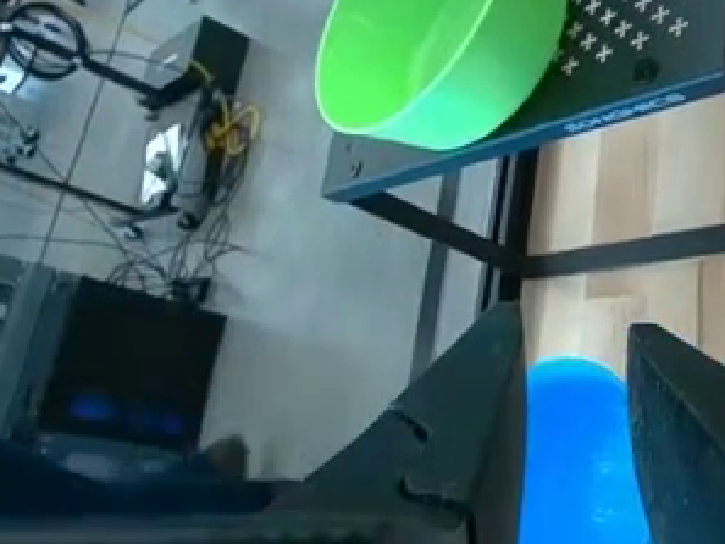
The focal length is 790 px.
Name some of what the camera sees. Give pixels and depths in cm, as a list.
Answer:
- blue bowl [574,484]: 41.4 cm

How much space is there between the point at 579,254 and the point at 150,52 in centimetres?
368.7

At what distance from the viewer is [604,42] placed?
0.27 m

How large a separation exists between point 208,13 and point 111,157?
31.54 inches

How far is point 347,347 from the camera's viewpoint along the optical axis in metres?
2.16

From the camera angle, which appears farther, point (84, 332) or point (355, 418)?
point (84, 332)

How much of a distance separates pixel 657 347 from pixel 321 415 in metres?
2.12

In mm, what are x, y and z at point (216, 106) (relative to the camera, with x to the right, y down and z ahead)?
(-573, -671, 3281)

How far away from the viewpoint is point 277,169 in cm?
282.7

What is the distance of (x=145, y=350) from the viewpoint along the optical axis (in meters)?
2.62

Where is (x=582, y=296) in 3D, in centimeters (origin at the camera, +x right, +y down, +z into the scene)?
(12.8, 1.4, 45.0)

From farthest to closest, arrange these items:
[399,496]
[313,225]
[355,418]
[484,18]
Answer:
1. [313,225]
2. [355,418]
3. [484,18]
4. [399,496]

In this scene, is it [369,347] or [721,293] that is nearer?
[721,293]

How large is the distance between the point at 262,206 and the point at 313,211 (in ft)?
1.16

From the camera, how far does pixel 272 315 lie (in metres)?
2.55

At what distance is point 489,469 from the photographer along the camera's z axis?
7.5 cm

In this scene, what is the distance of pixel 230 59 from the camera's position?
11.133 ft

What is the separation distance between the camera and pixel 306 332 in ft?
7.74
